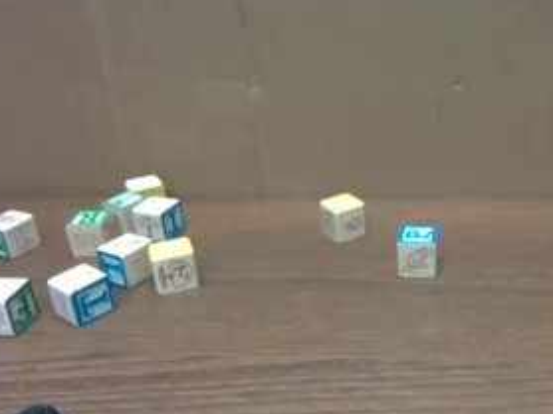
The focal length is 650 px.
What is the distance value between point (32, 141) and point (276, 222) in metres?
0.288

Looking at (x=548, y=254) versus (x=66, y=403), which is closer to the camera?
(x=66, y=403)

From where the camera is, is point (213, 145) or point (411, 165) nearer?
point (411, 165)

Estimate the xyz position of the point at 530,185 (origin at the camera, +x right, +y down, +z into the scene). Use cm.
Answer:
(24.5, -2.1, 59.2)

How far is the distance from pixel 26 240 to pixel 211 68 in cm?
22.2

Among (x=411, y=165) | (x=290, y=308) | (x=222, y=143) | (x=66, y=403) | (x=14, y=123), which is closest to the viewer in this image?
(x=66, y=403)

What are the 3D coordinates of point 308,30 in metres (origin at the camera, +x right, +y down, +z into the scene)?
(0.030, -0.160, 0.588)

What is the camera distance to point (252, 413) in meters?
0.377

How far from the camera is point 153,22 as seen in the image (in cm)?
62.6

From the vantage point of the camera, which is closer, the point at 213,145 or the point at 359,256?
the point at 359,256

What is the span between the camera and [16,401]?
1.366ft

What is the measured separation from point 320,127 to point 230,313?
22.8 centimetres

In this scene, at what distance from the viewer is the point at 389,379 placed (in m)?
0.384

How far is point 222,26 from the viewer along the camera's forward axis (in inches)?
23.96

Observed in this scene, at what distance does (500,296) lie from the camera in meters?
0.446

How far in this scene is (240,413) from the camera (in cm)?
37.8

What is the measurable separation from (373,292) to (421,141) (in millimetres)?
191

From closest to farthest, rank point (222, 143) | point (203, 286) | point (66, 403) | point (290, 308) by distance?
1. point (66, 403)
2. point (290, 308)
3. point (203, 286)
4. point (222, 143)

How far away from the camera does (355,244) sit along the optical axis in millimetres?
547

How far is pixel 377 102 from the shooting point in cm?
59.9

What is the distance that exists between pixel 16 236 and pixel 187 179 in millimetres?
167

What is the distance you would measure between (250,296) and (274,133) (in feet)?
0.671

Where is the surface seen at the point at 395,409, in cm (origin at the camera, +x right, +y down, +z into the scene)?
(6.8, 11.5, 36.0)
